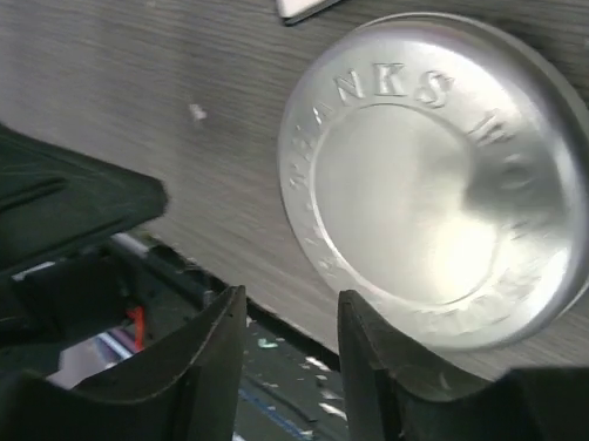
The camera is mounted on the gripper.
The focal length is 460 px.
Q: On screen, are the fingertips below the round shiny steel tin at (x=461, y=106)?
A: Yes.
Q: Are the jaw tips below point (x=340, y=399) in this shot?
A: No.
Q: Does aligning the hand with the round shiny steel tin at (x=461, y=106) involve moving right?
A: Yes.
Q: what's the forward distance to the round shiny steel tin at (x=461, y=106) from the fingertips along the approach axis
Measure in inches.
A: The round shiny steel tin at (x=461, y=106) is 1.6 in ahead.
